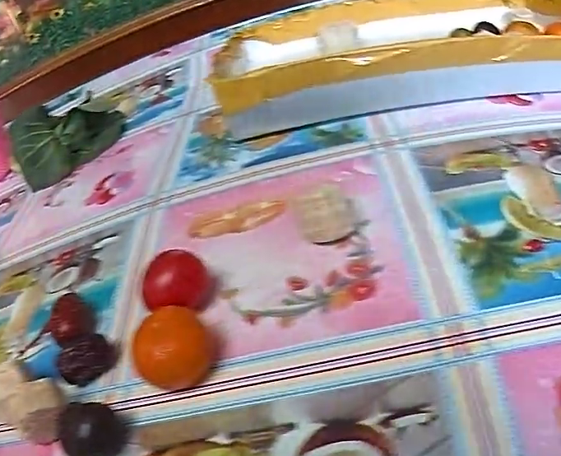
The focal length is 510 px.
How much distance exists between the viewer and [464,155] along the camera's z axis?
0.266 m

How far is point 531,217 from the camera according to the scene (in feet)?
0.702

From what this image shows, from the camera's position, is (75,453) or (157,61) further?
(157,61)

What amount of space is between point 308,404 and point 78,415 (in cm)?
8.7

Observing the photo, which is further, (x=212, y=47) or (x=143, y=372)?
(x=212, y=47)

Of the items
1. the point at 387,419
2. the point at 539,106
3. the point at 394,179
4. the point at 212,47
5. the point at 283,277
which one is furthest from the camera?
the point at 212,47

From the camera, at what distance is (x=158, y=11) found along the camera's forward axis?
1.218 meters

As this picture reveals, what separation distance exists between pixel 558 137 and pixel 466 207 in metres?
0.092

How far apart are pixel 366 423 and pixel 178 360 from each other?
0.072 m

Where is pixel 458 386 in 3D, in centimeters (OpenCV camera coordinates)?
(6.1, 5.1, 15.7)

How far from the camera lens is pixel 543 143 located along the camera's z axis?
10.24 inches

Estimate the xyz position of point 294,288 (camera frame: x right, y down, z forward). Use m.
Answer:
(0.006, 0.026, 0.218)

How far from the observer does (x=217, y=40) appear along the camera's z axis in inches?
21.73

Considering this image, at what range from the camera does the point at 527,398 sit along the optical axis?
14.5 cm

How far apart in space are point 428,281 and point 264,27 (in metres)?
0.355

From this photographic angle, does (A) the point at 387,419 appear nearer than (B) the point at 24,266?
Yes

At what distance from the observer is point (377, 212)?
24.5cm

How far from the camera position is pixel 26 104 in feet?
4.267

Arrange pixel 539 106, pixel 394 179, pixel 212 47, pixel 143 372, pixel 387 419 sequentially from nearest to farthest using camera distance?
1. pixel 387 419
2. pixel 143 372
3. pixel 394 179
4. pixel 539 106
5. pixel 212 47

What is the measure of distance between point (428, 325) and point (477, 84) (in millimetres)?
201

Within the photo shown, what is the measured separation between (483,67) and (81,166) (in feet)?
1.084

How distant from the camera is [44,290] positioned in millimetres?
282

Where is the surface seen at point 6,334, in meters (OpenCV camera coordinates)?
(-0.162, 0.054, 0.262)
